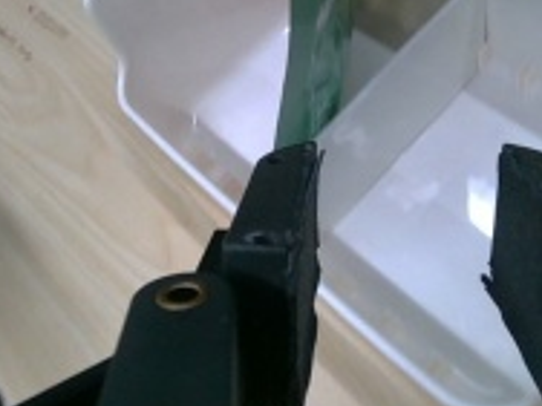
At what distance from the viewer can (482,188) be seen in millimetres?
264

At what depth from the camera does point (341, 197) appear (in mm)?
272

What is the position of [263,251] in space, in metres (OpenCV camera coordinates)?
(-0.001, 0.006, 0.074)

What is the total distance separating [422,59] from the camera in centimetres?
25.3

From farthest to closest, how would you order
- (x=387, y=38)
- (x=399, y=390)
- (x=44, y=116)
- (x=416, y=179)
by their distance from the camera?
(x=44, y=116) > (x=387, y=38) > (x=416, y=179) > (x=399, y=390)

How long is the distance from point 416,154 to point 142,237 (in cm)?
13.8

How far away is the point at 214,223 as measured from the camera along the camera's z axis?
0.305 m

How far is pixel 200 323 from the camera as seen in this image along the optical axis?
0.068 meters

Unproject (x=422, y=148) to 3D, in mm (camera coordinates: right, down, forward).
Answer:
(70, -25, 282)

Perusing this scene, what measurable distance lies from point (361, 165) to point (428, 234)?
41 millimetres

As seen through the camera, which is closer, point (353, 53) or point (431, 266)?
point (431, 266)

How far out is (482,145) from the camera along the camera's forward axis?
272 millimetres

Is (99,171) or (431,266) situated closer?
(431,266)

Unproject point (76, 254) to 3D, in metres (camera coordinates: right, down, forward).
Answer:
(-0.095, 0.025, 0.326)

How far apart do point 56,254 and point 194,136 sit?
0.090 m

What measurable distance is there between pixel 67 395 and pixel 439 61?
228mm

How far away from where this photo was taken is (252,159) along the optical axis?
312 millimetres

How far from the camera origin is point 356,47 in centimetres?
31.9

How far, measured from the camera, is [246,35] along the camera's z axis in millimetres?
332

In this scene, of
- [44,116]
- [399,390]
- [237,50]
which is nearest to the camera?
[399,390]

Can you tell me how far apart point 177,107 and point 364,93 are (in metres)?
0.116

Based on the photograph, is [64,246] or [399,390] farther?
[64,246]

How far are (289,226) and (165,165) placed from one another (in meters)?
0.260
